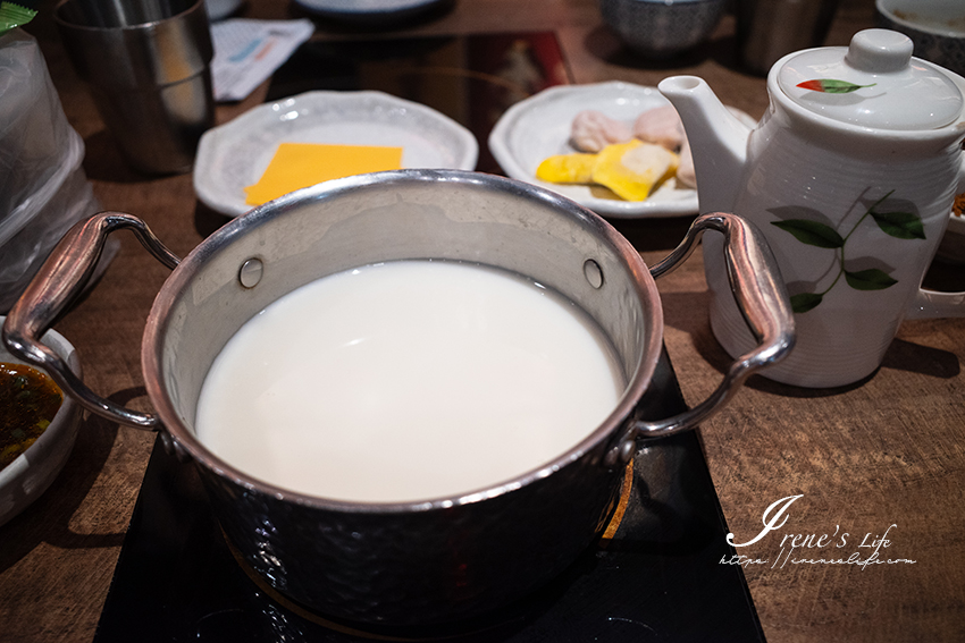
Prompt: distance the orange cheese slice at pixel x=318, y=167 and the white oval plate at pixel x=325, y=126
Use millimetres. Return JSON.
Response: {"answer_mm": 68}

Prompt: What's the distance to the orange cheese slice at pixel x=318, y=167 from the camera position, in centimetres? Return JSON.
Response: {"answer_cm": 52.5}

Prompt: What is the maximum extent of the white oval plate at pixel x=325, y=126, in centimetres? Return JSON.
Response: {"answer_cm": 17.3}

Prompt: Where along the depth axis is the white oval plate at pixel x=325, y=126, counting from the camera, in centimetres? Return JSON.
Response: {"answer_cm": 58.1}

